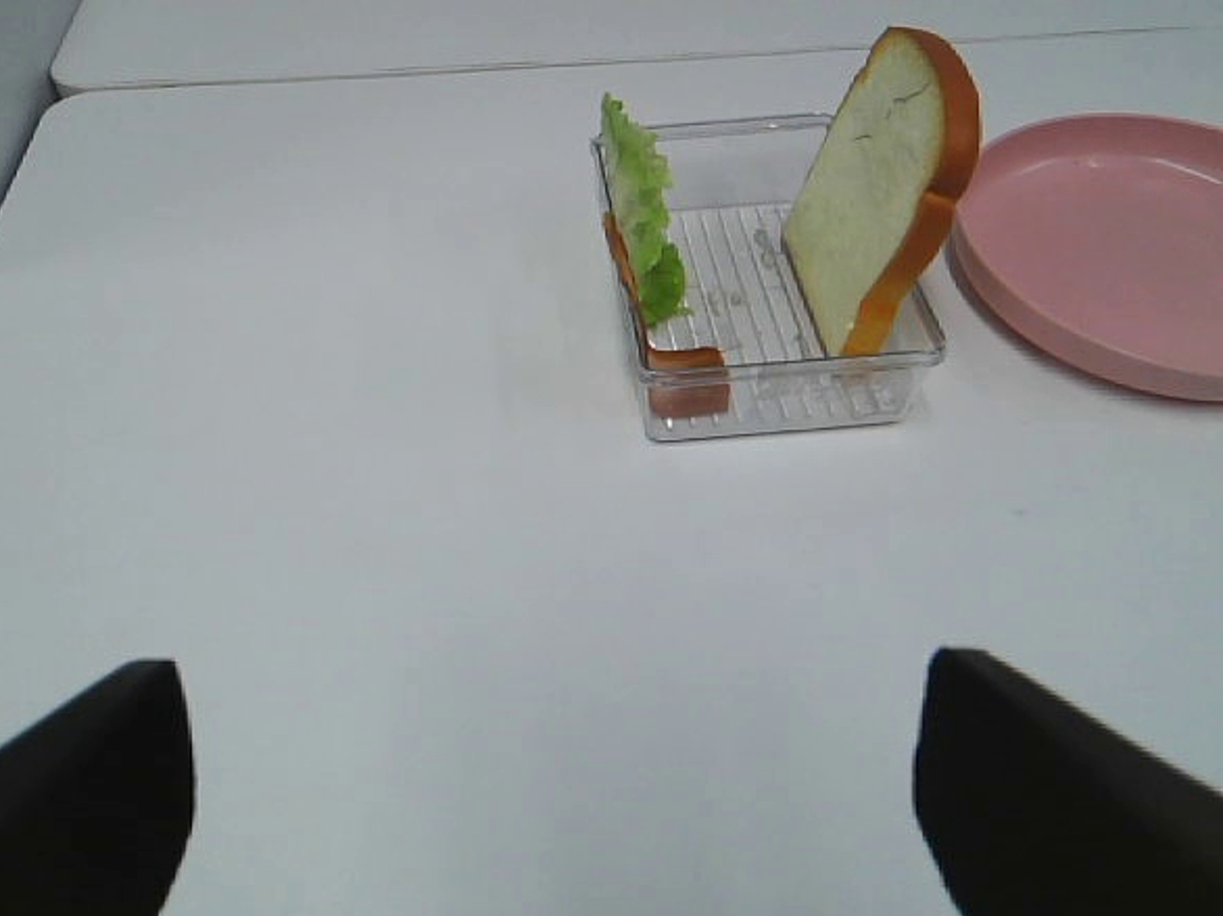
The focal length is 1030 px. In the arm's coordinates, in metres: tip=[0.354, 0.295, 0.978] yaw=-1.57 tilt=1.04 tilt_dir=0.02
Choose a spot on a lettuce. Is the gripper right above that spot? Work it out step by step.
Lettuce: pixel (641, 207)
Where the gripper would land: below the picture
Error right in the picture ≈ 0.042 m
Error up in the picture ≈ 0.336 m
Picture right, in the arm's axes = (cos(yaw), sin(yaw)) = (cos(-1.57), sin(-1.57)) = (0.001, -1.000)
Picture up, in the arm's axes = (-sin(yaw), cos(yaw)) = (1.000, 0.001)
Move = error right × picture right + error up × picture up = 0.042 × (0.001, -1.000) + 0.336 × (1.000, 0.001) = (0.336, -0.042) m
New position = tip + move = (0.354, 0.295) + (0.336, -0.042) = (0.690, 0.253) m
Length of the move = √(0.336² + (-0.042)²) = 0.339 m
Lined up (within 0.02 m)? 0.339 ≥ 0.02, so no
